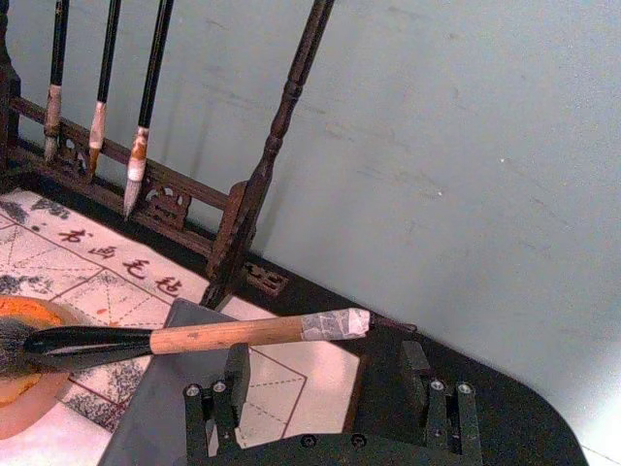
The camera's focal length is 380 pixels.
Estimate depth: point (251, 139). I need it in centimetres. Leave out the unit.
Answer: 42.1
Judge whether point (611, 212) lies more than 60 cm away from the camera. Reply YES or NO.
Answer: NO
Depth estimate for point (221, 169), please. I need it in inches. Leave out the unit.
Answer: 17.5
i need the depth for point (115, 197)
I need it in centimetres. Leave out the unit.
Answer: 33.2
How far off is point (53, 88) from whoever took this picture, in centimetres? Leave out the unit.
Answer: 30.3
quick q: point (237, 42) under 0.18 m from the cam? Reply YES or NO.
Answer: NO
